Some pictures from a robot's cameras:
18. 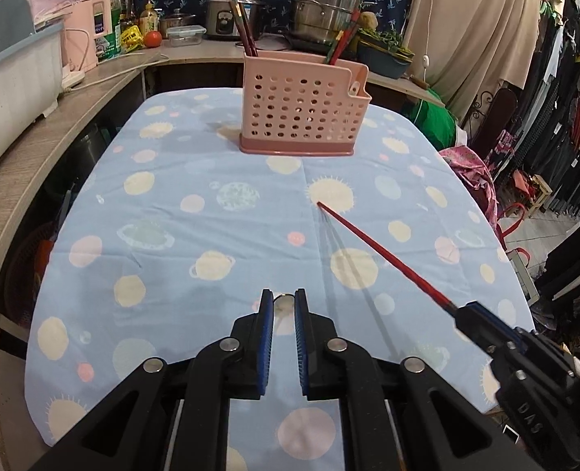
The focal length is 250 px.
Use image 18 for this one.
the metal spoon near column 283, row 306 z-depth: 223 millimetres
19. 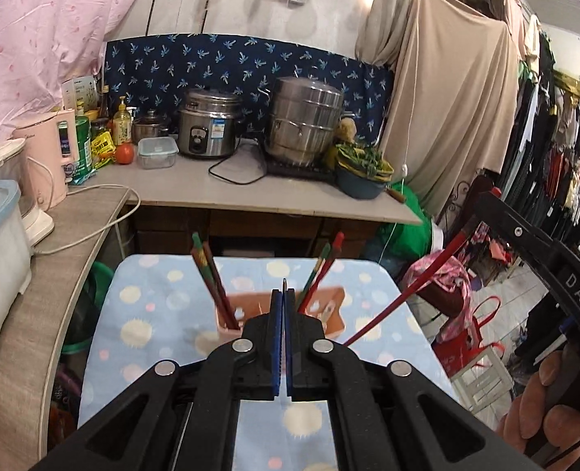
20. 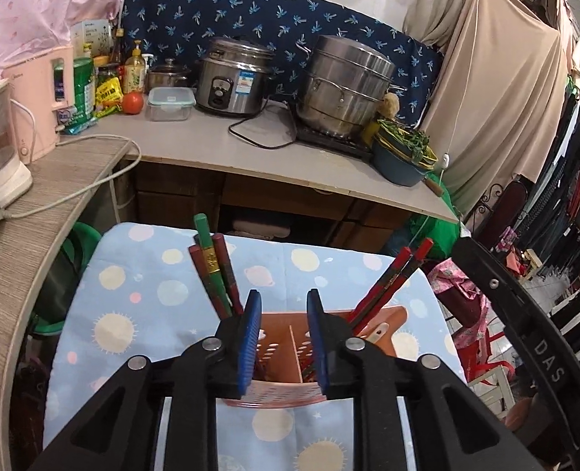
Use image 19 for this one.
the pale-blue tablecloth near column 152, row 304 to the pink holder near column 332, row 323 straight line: 334 millimetres
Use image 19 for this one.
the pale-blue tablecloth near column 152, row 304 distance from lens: 418 millimetres
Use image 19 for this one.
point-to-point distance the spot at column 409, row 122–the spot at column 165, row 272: 1226 millimetres
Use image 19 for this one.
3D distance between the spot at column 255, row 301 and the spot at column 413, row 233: 976 millimetres
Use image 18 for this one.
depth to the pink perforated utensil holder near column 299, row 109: 312 millimetres
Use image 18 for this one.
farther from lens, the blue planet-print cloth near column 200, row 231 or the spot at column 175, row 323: The blue planet-print cloth near column 200, row 231
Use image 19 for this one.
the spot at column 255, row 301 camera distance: 334 millimetres
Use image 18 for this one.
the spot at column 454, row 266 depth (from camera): 284 millimetres
